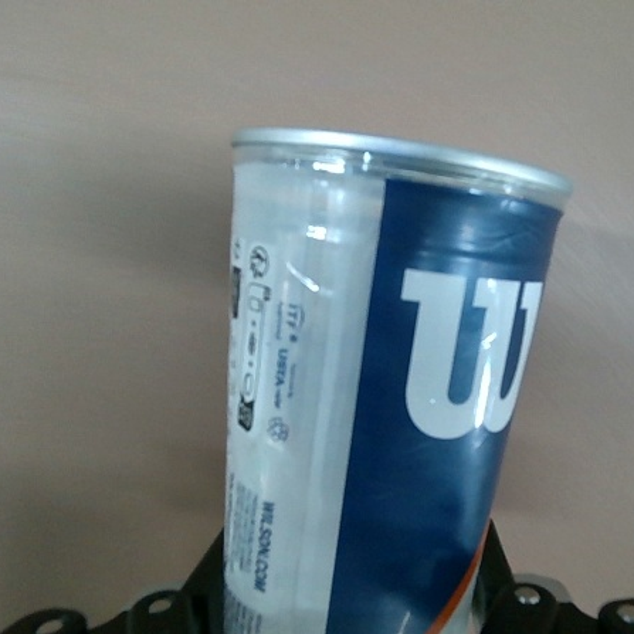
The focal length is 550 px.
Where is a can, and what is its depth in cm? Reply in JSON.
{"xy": [392, 427], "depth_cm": 10.5}
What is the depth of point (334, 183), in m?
0.094
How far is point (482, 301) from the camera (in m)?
0.102
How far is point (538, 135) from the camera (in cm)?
17.7
